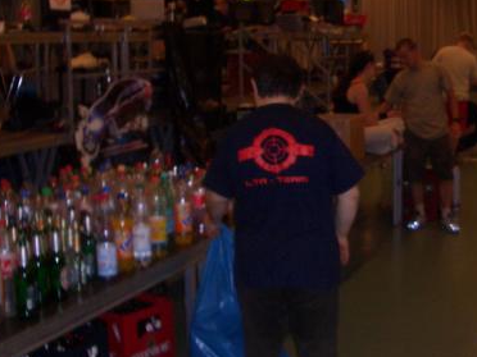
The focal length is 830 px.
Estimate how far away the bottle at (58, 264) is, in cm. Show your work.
Endpoints: (54, 227), (59, 300)
Physical size ≈ 27.0 cm
Size in pixels = √((59 − 54)² + (300 − 227)²) = 73 px
Distance = focal length × physical size ÷ size in pixels = 830 × 27.0 ÷ 73 = 307.0 cm
